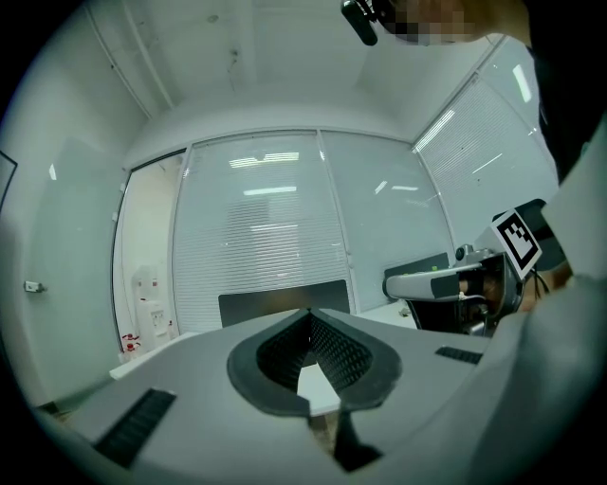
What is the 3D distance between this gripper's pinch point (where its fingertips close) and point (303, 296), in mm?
772

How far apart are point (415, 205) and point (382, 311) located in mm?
1014

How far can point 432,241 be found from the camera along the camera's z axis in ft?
3.50

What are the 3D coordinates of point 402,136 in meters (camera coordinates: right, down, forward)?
(1.215, -1.283, 1.357)

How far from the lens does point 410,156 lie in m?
1.30

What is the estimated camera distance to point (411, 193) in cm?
115.8

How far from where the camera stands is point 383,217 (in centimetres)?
105.2

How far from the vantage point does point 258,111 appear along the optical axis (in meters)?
1.19

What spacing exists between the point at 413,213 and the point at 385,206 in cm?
31.2

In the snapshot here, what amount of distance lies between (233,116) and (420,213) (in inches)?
83.44

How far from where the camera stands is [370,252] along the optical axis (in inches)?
38.22

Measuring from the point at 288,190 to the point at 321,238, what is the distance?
0.43 m

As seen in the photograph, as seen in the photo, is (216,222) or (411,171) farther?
(411,171)

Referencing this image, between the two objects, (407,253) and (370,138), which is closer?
(407,253)

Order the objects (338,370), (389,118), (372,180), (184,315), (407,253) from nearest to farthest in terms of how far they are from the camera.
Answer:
1. (338,370)
2. (184,315)
3. (407,253)
4. (372,180)
5. (389,118)

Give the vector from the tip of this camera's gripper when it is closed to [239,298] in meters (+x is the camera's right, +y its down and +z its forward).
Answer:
(-0.402, 0.305, 0.664)

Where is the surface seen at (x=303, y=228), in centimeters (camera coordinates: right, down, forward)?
(-1.0, -7.0, 96.5)

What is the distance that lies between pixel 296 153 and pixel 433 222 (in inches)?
57.10

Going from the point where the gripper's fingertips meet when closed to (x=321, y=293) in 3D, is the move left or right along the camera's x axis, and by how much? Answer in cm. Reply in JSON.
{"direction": "right", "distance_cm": 8.7}

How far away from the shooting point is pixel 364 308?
869 mm

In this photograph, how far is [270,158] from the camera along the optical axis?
1081 millimetres

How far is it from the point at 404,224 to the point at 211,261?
4.902 ft

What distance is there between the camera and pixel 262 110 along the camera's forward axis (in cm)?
120.3

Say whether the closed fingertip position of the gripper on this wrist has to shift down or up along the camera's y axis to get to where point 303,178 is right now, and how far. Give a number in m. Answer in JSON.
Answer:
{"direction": "up", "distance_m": 0.525}

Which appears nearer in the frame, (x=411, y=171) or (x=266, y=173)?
(x=266, y=173)

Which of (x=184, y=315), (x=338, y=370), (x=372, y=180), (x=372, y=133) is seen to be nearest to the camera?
(x=338, y=370)

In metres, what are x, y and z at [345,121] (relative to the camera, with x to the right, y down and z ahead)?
(0.441, -1.290, 1.278)
